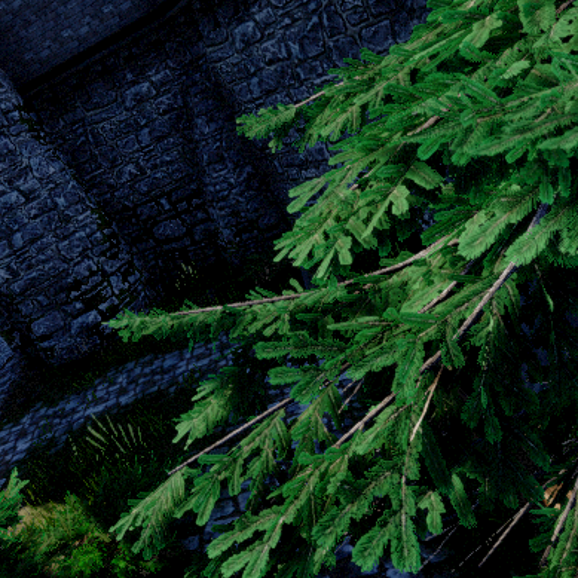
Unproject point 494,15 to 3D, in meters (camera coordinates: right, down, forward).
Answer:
(0.74, -1.00, 1.76)

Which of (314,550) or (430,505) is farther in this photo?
(430,505)

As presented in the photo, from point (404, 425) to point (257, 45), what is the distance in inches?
463

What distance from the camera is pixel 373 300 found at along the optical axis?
2.67m

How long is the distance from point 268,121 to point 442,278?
192 centimetres

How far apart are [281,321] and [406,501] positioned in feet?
3.92

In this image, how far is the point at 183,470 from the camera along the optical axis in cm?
203

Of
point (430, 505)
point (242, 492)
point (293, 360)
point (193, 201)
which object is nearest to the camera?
point (430, 505)

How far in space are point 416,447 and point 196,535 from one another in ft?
14.4

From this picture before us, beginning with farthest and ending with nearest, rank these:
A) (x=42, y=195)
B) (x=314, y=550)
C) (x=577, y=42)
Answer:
(x=42, y=195), (x=314, y=550), (x=577, y=42)

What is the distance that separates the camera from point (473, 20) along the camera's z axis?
1.84 m

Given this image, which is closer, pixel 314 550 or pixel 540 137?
pixel 540 137

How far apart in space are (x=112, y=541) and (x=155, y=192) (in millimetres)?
12816

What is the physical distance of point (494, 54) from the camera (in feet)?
5.47

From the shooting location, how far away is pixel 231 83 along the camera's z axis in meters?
13.1

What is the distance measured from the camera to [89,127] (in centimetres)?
1491

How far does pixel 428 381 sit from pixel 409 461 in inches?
13.1

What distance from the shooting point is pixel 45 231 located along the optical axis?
1302 cm

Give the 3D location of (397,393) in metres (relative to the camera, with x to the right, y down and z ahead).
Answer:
(0.41, 0.39, 1.93)

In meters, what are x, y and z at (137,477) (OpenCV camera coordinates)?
(-1.78, 2.16, 5.51)

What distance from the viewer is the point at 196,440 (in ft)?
26.1

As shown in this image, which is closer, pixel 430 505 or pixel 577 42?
pixel 577 42

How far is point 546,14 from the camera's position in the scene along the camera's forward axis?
65.3 inches
